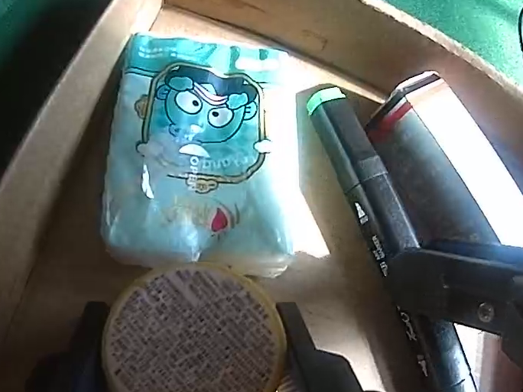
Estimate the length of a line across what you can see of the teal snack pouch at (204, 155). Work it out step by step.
Physical size ≈ 5.5 cm
Opposite edges: (109, 147), (296, 163)
Size in the image = √((296 − 109)² + (163 − 147)²) = 188 px
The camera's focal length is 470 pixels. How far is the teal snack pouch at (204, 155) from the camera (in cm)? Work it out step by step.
Distance = focal length × physical size ÷ size in the image = 470 × 5.5 ÷ 188 = 13.8 cm
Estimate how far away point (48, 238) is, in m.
0.135
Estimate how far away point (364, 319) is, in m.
0.143
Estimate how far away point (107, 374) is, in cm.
9.4
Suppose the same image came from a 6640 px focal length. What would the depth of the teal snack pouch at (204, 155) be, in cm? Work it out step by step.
Distance = focal length × physical size ÷ size in the image = 6640 × 5.5 ÷ 188 = 194.3 cm
